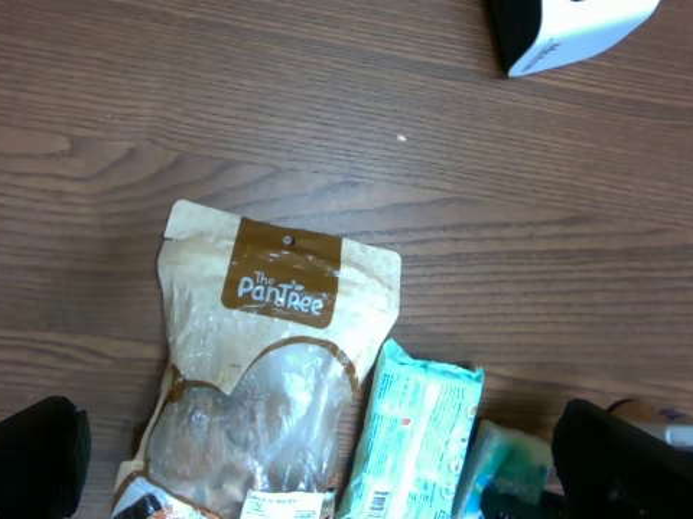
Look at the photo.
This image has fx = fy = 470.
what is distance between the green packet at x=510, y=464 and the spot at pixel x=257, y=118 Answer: 28.7 cm.
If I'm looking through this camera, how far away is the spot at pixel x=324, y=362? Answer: 29.3 cm.
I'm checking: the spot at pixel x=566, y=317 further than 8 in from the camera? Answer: Yes.
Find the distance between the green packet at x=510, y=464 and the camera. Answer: 32.4 cm.
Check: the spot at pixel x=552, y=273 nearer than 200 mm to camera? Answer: No.
